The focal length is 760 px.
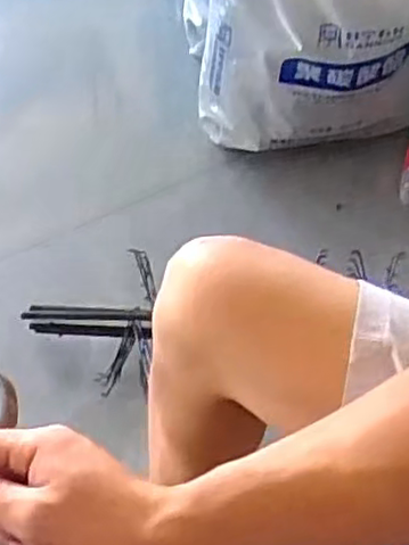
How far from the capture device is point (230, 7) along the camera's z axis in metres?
1.044

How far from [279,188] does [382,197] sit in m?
0.171

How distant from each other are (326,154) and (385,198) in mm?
126

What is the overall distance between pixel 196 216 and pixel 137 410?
35.7 centimetres

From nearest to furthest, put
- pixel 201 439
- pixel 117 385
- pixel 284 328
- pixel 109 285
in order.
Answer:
pixel 284 328 < pixel 201 439 < pixel 117 385 < pixel 109 285

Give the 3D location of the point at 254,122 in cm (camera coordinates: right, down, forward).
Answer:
(8.1, -24.3, 121.3)

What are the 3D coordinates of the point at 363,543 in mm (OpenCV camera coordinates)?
(86, 145, 426)

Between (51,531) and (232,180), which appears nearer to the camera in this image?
(51,531)

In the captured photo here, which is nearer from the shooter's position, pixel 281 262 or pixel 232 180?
pixel 281 262

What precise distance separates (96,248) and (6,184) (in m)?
0.311

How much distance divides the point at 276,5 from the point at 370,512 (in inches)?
31.14

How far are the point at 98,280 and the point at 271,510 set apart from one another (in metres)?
0.735

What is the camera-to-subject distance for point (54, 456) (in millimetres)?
411

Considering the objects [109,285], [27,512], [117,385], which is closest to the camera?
[27,512]

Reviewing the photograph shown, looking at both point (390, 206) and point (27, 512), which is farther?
point (390, 206)

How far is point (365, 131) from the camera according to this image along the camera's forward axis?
1263 mm

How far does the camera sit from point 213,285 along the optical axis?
51.6cm

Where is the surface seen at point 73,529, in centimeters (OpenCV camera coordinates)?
(-6.6, 12.8, 40.0)

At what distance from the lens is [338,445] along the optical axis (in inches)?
16.84

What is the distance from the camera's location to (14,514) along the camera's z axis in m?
0.400

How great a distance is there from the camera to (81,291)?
1.100 m

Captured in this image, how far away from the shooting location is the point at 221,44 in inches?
44.27

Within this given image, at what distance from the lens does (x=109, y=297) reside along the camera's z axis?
3.649 ft
